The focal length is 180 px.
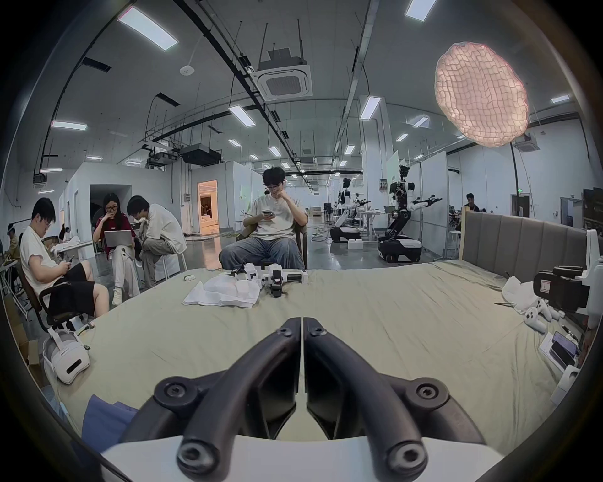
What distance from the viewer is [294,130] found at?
660.6cm

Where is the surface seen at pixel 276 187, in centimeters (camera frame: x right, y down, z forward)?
(-23.2, -49.1, 155.1)

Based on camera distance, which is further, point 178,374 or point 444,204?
point 444,204

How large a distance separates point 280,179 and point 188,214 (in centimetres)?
694.4

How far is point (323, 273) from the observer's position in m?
0.990

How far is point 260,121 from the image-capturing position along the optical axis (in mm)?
5486

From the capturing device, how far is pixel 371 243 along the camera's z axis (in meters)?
3.827

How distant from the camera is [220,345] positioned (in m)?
0.410

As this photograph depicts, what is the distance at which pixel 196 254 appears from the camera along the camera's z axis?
12.514 ft

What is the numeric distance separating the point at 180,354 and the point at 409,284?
3.097 feet

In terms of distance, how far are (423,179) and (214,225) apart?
7.448 meters

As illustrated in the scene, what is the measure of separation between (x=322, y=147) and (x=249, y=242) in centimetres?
751.2

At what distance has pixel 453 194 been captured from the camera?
5.741 m

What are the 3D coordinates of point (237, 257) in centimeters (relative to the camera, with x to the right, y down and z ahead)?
(-43.8, 11.2, 116.7)

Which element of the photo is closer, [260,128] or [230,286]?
[230,286]

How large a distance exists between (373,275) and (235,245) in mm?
931

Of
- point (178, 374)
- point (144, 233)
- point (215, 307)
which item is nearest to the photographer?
point (178, 374)

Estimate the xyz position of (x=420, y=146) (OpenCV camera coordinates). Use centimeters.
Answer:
(518.4, -415.3, 594.5)

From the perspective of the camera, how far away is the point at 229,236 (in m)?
5.780

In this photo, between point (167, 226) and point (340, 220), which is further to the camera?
point (340, 220)

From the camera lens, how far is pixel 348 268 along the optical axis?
8.138 ft

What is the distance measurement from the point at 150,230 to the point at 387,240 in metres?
3.115

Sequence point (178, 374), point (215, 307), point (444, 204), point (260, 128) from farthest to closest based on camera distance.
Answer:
point (260, 128) → point (444, 204) → point (215, 307) → point (178, 374)
